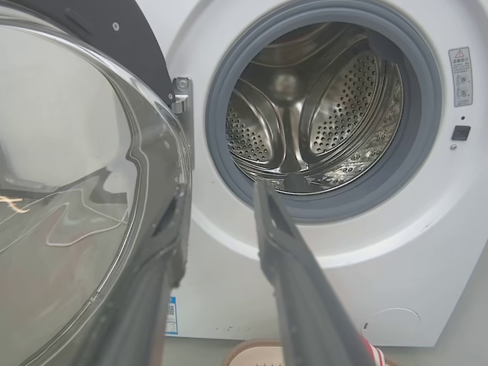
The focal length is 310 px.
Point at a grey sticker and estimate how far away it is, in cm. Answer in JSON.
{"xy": [460, 54], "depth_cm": 40.6}
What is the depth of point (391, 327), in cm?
60.2
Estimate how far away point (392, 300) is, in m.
0.57
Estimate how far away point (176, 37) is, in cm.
40.6
